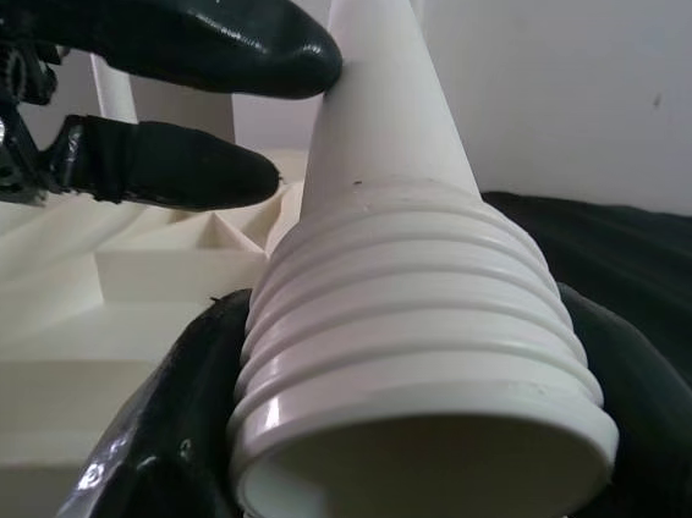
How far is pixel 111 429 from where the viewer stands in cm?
6.2

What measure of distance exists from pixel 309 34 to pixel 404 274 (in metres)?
0.063

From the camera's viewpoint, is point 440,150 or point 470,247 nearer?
point 470,247

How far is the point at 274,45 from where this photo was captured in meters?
0.093

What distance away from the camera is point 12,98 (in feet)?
0.355

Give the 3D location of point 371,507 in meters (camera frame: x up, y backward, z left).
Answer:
(-0.035, -0.071, -0.004)

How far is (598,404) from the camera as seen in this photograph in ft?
0.192

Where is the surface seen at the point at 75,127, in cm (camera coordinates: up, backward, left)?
(3.4, -13.0, 7.0)

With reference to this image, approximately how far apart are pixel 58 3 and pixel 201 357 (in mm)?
63

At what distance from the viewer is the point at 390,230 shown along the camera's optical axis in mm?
61

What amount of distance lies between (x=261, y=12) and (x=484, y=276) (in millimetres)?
64

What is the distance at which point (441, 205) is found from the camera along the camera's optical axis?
64 millimetres

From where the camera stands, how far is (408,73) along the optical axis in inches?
4.37

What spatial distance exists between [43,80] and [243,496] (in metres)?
0.103

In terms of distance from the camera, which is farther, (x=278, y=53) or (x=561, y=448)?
(x=278, y=53)

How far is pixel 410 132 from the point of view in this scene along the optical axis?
9.0 centimetres

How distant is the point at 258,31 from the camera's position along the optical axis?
9.0 centimetres

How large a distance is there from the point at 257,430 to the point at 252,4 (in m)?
0.073

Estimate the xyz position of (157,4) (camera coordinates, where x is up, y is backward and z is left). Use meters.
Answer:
(0.040, -0.078, 0.030)

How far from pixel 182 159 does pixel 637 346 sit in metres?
0.119

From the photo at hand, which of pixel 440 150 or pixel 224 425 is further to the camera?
pixel 440 150
